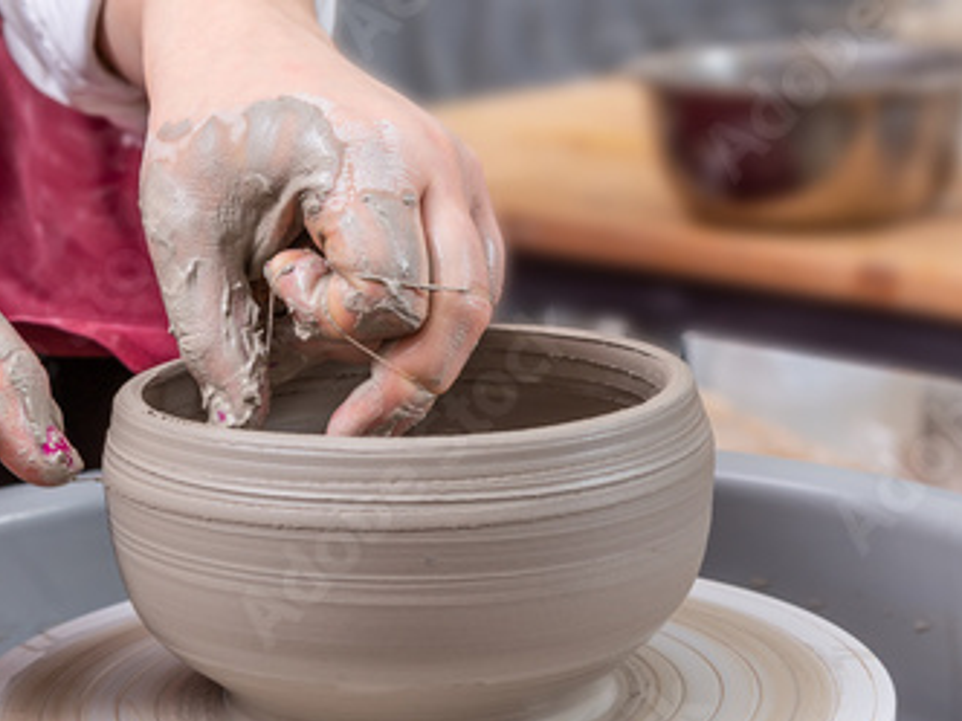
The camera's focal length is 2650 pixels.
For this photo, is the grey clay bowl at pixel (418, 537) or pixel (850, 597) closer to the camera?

the grey clay bowl at pixel (418, 537)

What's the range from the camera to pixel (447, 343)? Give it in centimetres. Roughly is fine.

71 cm

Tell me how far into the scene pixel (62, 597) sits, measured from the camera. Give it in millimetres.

871 mm

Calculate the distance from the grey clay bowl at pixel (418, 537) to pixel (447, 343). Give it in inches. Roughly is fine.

3 in

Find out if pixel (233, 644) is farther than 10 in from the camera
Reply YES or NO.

YES

